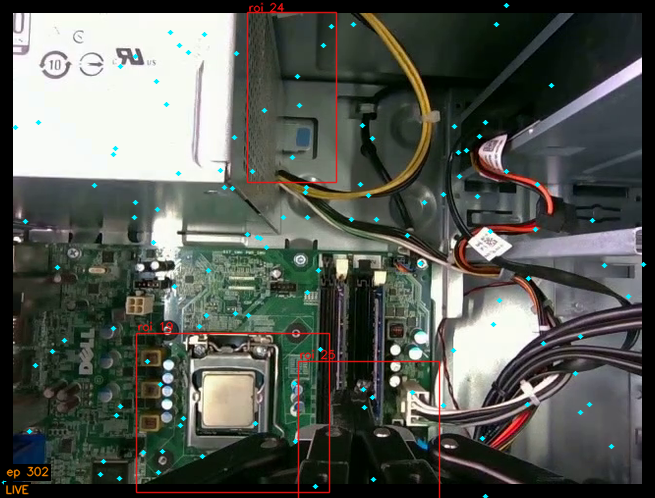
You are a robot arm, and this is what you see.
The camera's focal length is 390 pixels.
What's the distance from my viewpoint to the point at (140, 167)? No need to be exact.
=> 90 millimeters
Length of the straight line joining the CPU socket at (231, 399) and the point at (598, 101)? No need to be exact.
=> 218 millimeters
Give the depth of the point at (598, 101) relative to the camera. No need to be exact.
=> 128 millimeters
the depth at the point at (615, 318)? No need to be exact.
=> 165 millimeters
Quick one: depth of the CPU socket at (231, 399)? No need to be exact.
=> 221 millimeters
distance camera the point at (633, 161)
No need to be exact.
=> 192 millimeters
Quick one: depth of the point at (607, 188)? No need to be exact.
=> 246 millimeters
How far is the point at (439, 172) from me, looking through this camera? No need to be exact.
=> 249 millimeters
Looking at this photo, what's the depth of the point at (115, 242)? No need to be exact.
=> 235 millimeters
